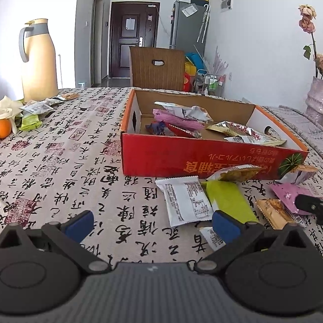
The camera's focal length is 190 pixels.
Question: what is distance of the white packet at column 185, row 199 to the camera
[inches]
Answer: 8.8 in.

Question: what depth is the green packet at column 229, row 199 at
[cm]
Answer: 20.4 cm.

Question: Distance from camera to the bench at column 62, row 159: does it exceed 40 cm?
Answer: No.

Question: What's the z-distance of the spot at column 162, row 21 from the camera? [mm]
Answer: 3585 mm.

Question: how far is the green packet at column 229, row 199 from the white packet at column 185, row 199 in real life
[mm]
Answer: 54 mm.

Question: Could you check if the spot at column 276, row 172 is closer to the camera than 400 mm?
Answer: Yes.

